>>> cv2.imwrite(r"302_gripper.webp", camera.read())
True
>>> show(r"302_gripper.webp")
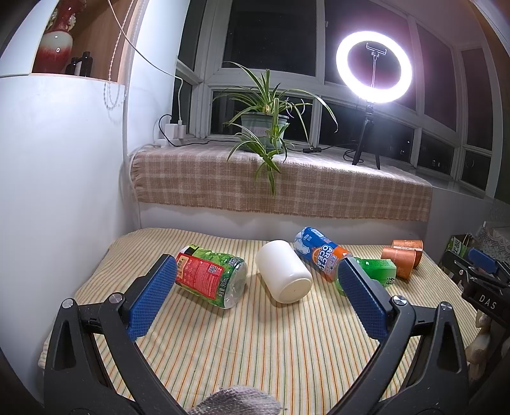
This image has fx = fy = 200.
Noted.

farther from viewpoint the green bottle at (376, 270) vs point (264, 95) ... Point (264, 95)
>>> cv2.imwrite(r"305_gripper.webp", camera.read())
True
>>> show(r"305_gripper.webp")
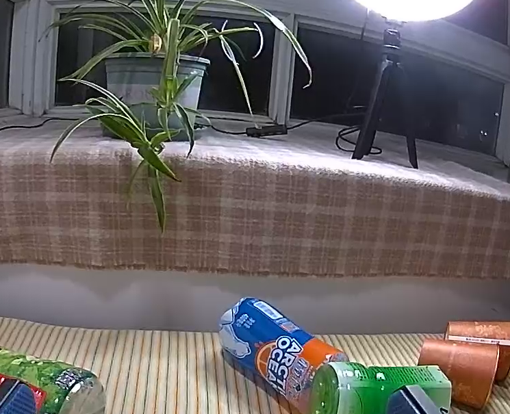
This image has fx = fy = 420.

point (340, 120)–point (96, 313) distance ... 40.0 in
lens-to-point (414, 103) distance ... 52.3 in
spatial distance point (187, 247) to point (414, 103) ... 44.6 in
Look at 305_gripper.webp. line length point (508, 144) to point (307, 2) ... 35.8 in
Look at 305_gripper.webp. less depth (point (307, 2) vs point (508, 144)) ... Point (307, 2)
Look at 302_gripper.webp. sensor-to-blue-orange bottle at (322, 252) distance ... 14.2 in
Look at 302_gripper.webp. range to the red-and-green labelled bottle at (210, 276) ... 9.9 in
